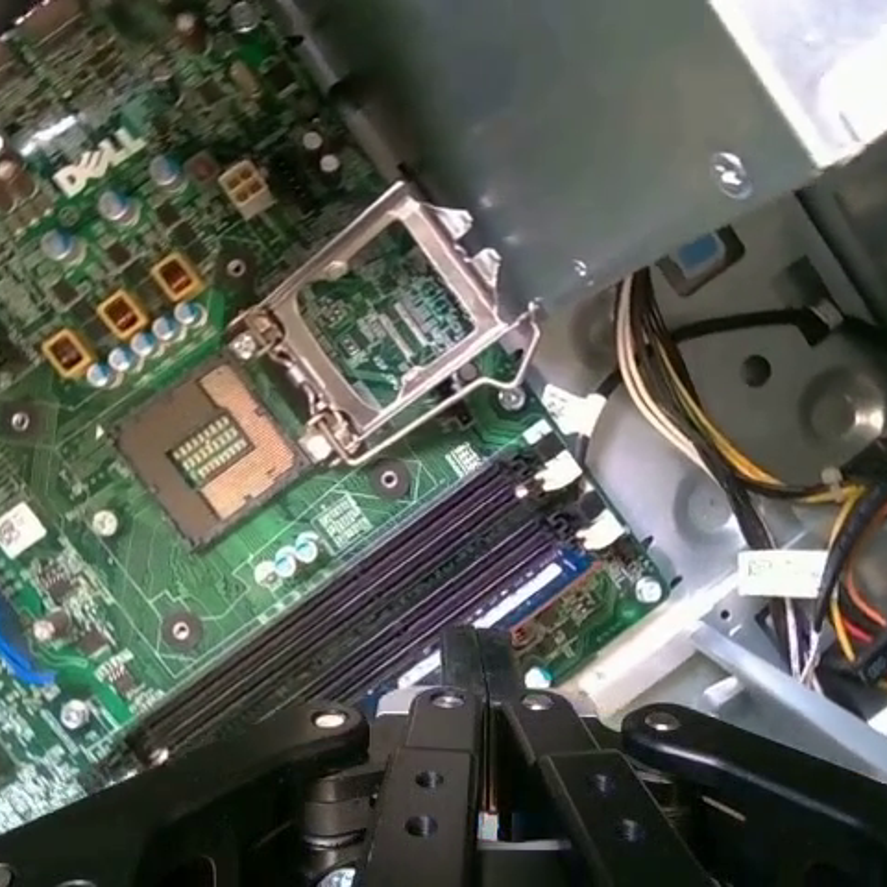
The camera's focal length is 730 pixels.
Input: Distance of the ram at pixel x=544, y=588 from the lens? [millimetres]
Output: 193 millimetres.
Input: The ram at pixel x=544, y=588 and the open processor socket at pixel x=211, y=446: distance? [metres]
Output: 0.102 metres.
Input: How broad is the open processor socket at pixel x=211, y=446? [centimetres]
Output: 3.9 centimetres.
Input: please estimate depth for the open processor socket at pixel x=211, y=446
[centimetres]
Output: 21.1 centimetres.
